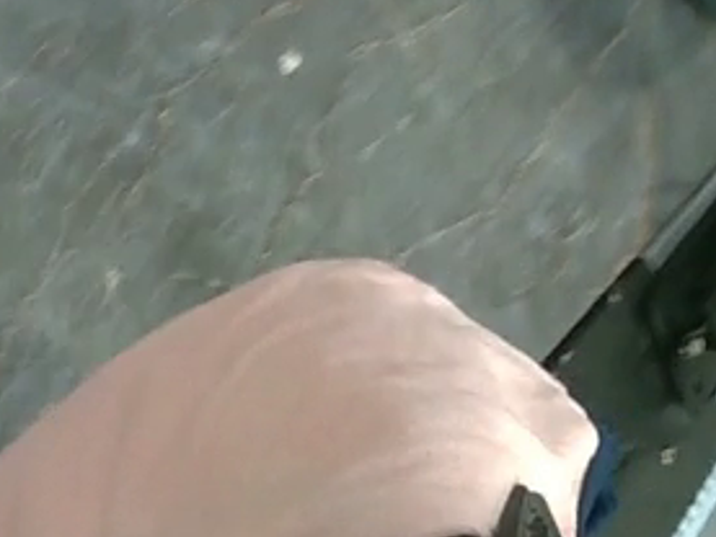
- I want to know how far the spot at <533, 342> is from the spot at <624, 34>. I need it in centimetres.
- about 16.4 centimetres
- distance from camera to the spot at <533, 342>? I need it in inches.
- about 16.1 inches
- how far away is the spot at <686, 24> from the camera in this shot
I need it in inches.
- about 20.4 inches
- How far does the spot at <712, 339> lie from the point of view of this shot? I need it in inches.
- about 18.8 inches
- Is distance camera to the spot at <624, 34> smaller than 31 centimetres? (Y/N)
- N
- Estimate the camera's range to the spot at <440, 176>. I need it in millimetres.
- about 385 millimetres
